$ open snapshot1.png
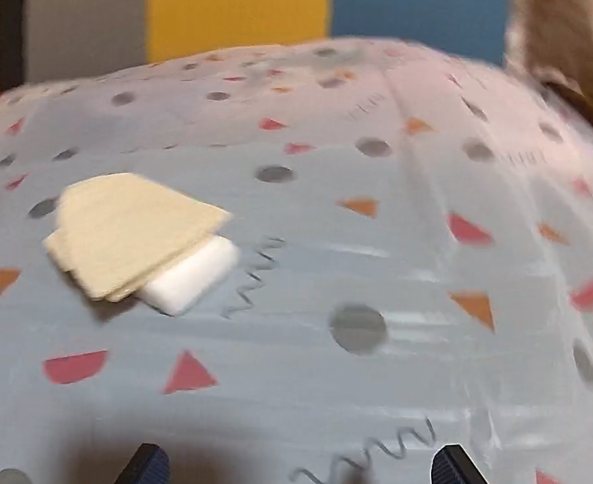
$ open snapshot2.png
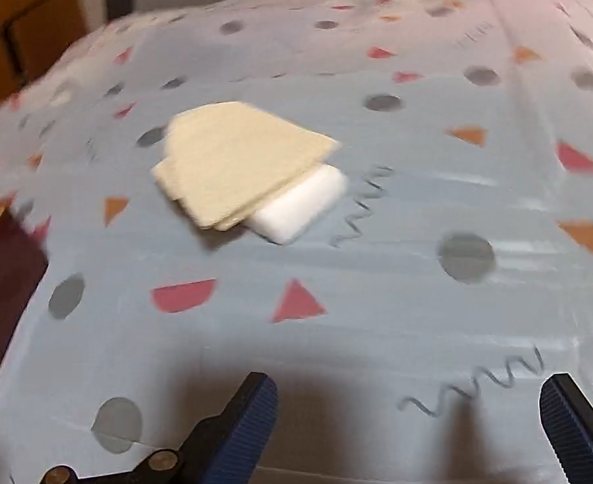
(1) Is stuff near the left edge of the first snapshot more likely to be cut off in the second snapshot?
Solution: No.
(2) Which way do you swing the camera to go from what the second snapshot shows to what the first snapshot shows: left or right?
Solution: Right.
